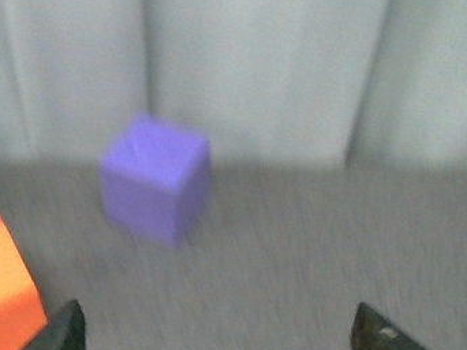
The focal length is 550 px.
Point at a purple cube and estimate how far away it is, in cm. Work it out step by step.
Position in the image: (156, 166)
Edge pixels: (136, 231), (172, 125)
Span in the image = sqrt((172 - 136)^2 + (231 - 125)^2) = 112 px
True span: about 8.4 cm
Distance = focal length * true span / span in the image = 550 * 8.4 / 112 = 41.2 cm
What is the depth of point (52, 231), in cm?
42.1
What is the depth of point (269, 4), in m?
0.356
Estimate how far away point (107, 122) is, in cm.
42.9
